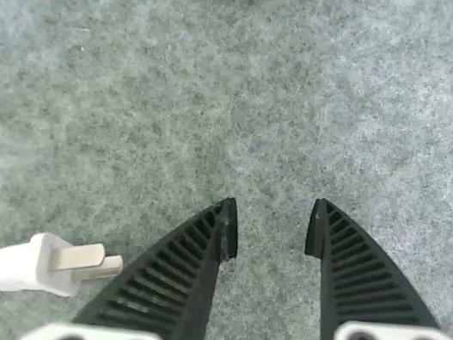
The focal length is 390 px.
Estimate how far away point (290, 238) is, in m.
0.14
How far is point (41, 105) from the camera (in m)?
0.13
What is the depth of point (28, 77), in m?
0.13
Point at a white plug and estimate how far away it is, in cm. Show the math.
Pixel: (46, 263)
Edge pixels: (51, 293), (56, 236)
Size in pixels = √((56 − 51)² + (293 − 236)²) = 57 px
Actual size ≈ 1.7 cm
Depth = focal length × actual size ÷ size in pixels = 390 × 1.7 ÷ 57 = 11.6 cm
